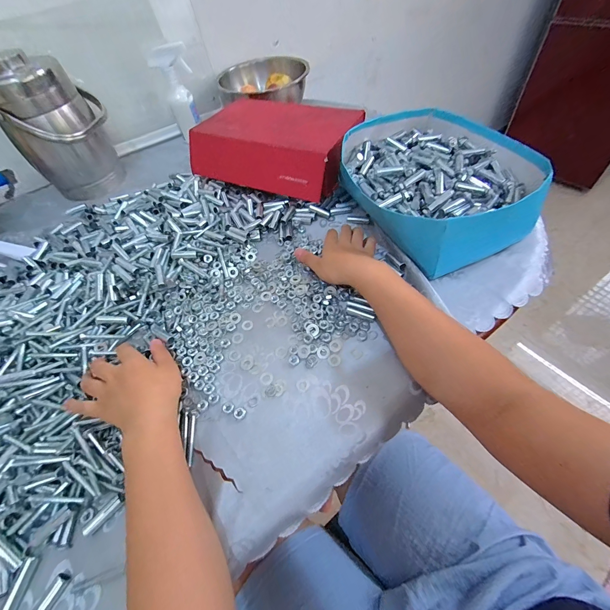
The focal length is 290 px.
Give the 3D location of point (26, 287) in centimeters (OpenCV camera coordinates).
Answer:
(-44.0, -2.8, 46.2)

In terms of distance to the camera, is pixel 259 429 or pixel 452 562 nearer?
pixel 259 429

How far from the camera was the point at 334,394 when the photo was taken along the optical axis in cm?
33.7

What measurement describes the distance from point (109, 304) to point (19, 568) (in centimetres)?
29.1

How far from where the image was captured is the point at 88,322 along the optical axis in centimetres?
41.8

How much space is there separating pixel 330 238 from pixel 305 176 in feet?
0.446

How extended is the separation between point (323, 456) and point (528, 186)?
1.555ft

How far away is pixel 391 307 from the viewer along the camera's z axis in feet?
1.114

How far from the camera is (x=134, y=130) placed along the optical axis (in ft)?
2.434

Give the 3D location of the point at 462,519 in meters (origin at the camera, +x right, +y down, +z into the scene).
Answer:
(0.210, 0.287, 0.391)

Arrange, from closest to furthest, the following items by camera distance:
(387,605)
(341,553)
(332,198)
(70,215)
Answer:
1. (387,605)
2. (341,553)
3. (332,198)
4. (70,215)

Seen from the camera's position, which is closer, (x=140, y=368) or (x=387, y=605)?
(x=140, y=368)

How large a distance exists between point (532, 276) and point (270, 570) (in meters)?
0.549

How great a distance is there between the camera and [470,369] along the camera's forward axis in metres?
0.291

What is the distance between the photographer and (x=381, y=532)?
0.420 meters

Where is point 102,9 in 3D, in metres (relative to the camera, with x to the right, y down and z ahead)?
(-0.416, -0.609, 0.602)

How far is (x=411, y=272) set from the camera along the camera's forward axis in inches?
16.27

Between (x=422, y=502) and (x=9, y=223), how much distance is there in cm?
93.7

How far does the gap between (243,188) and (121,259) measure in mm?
268

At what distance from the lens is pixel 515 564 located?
1.145ft

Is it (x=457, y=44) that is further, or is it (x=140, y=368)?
(x=457, y=44)

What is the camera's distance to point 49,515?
295mm

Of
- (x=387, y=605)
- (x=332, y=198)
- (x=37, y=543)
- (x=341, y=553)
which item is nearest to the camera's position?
(x=37, y=543)
